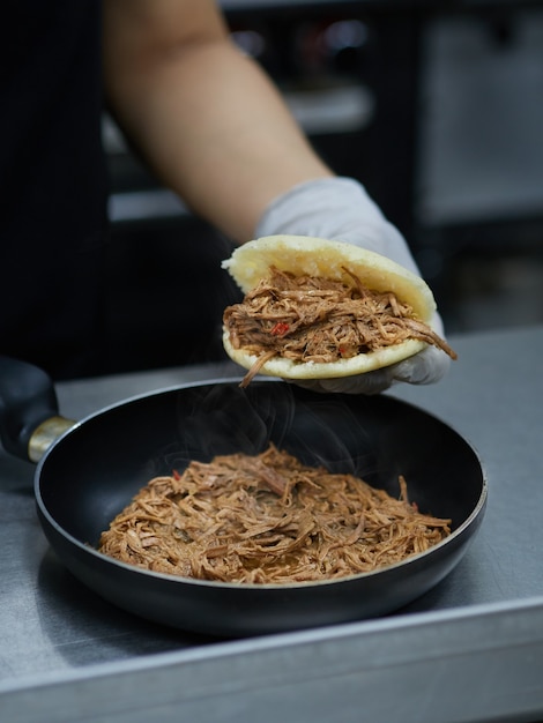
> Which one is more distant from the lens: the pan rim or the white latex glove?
The white latex glove is further away.
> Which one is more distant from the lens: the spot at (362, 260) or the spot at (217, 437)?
The spot at (217, 437) is further away.
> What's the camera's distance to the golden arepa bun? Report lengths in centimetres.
Maybe 75.3 centimeters.
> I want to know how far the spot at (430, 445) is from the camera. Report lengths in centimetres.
It's roughly 79.6 centimeters from the lens.
